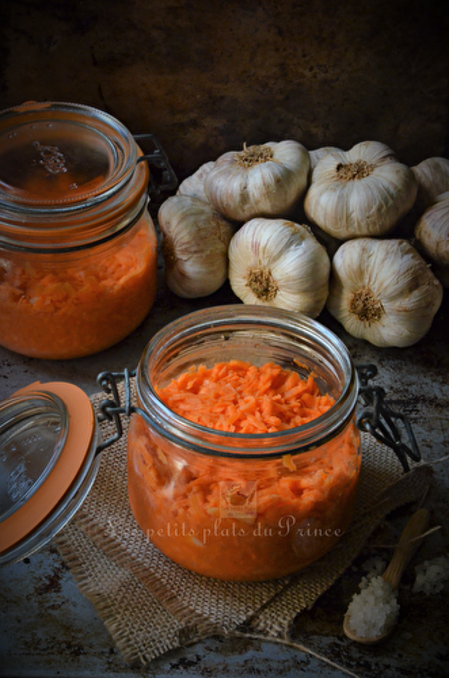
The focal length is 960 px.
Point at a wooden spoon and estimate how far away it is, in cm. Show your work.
Pixel: (396, 567)
Edge pixels: (360, 642), (425, 509)
Size in the image = √((425 - 360)² + (642 - 509)²) = 148 px
Real size ≈ 6.9 cm
Distance from the camera = focal length × real size / size in the image = 960 × 6.9 / 148 = 44.8 cm
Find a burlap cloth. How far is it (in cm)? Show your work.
Pixel: (197, 600)
Edge pixels: (77, 583), (425, 491)
Size in the image = √((425 - 77)² + (583 - 491)²) = 360 px
Real size ≈ 16.3 cm
Distance from the camera = focal length × real size / size in the image = 960 × 16.3 / 360 = 43.5 cm
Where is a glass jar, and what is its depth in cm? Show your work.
Pixel: (244, 471)
Edge pixels: (236, 579), (250, 308)
Size in the image = √((250 - 236)² + (579 - 308)²) = 271 px
Real size ≈ 11.7 cm
Distance from the camera = focal length × real size / size in the image = 960 × 11.7 / 271 = 41.4 cm
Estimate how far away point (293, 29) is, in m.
0.637
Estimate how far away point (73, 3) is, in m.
0.627
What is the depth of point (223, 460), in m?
0.397
